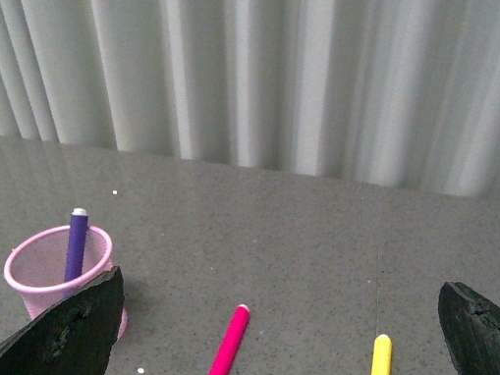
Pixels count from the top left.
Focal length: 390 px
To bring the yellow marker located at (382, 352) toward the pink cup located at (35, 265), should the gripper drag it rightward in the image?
No.
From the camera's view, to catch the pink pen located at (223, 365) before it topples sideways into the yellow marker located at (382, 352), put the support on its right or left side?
Right.
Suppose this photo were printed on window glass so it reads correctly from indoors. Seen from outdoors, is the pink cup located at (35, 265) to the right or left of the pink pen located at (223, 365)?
Right.
